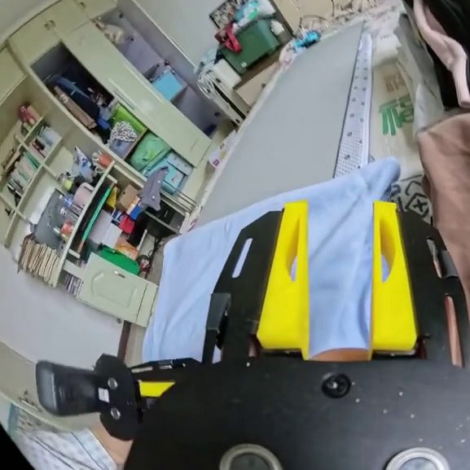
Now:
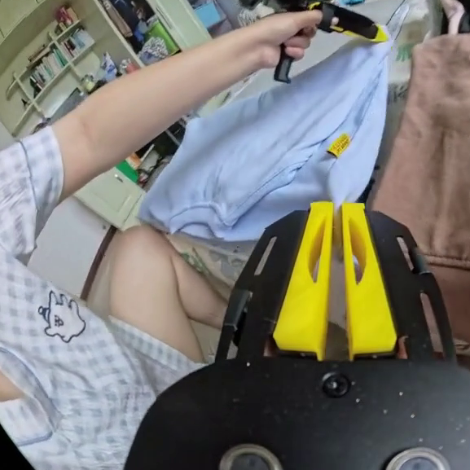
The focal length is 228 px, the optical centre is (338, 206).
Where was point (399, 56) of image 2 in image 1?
[385, 122]
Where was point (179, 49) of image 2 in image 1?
[147, 129]
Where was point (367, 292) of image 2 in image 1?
moved
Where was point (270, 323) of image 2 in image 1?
on the gripper
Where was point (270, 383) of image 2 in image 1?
on the gripper
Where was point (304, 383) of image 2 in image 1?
on the gripper
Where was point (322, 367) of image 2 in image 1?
on the gripper
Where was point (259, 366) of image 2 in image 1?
on the gripper
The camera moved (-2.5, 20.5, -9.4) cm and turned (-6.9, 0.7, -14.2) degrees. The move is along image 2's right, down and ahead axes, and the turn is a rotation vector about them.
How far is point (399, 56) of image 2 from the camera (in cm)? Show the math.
Same point in image 1: (385, 122)
Lens distortion: too large to triangulate
Depth ≈ 51.7 cm
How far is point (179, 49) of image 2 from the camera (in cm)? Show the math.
Same point in image 1: (147, 129)
Lens distortion: too large to triangulate
Depth ≈ 182.4 cm
